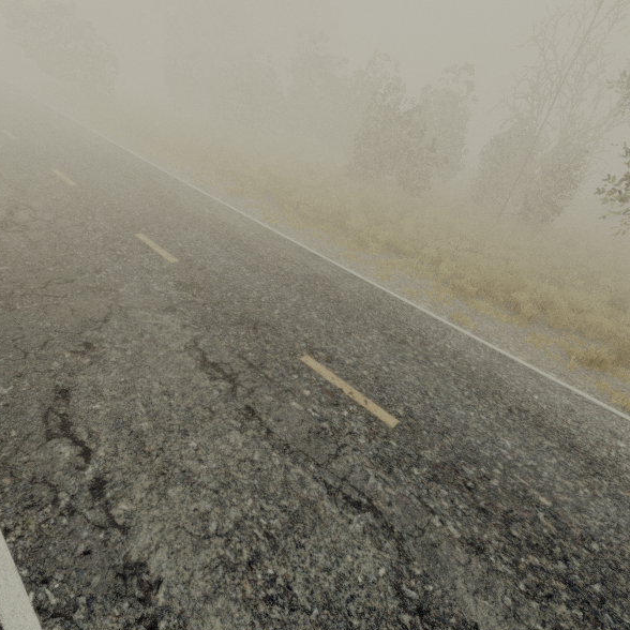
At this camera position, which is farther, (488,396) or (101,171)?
(101,171)

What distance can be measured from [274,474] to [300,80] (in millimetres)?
30538

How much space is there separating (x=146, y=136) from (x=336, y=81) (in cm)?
1636

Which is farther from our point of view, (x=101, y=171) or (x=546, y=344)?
(x=101, y=171)

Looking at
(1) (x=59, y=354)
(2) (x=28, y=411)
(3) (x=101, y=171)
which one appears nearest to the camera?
(2) (x=28, y=411)

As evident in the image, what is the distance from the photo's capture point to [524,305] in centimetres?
898

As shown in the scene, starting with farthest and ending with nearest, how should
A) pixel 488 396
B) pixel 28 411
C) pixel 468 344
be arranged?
pixel 468 344 > pixel 488 396 > pixel 28 411

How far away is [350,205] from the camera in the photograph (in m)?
13.9

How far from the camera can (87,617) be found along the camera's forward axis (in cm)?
247

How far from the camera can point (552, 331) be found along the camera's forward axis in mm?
8556

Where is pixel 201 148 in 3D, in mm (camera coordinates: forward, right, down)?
(16093, -5371, -7926)

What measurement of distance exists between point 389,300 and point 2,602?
6.88 m

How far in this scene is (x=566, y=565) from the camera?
11.3 feet

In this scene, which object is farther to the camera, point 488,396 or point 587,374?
point 587,374

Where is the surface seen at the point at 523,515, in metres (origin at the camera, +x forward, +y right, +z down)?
(3.78, 2.26, 2.18)

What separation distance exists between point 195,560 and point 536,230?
2042 centimetres

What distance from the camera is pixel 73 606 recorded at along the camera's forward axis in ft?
8.22

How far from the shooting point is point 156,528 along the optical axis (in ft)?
9.80

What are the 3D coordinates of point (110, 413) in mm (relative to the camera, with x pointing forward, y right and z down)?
(3797, -2257, 1080)

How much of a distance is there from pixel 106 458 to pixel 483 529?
3859mm

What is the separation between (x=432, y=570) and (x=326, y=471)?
4.14ft

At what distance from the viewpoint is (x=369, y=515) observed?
3426 mm

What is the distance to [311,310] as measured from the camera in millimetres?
6409
